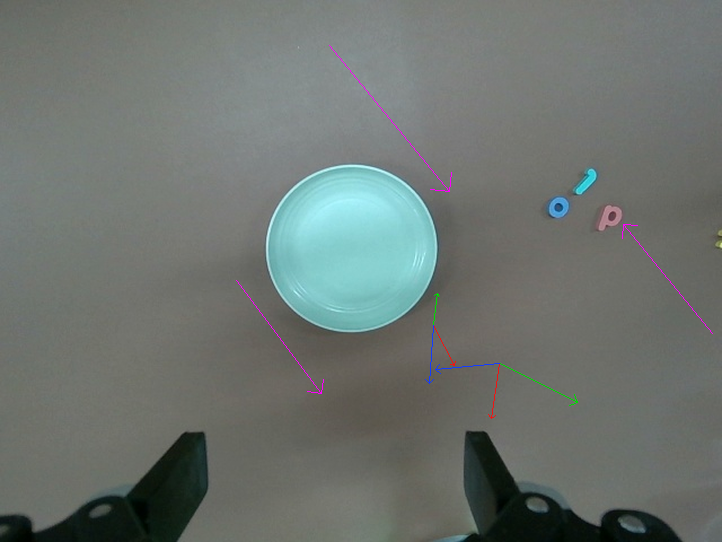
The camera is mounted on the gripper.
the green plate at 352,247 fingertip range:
37.5 cm
